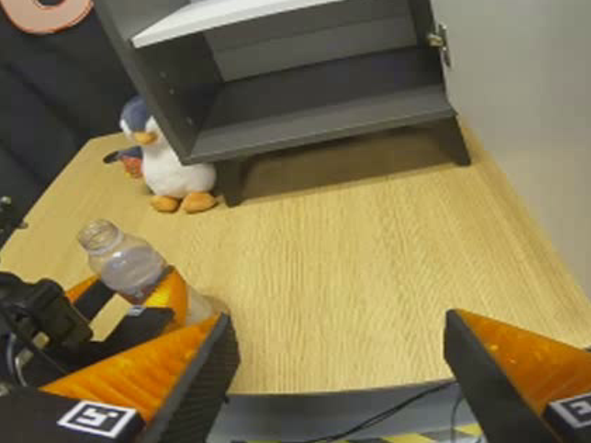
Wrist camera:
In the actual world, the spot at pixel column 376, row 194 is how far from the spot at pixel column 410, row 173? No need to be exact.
Best guess: 0.07 meters.
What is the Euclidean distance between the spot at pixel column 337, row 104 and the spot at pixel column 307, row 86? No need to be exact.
Around 0.11 meters, point to point.
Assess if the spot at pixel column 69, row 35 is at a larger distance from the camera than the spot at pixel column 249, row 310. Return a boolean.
true
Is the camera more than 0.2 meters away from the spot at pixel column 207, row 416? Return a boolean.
false
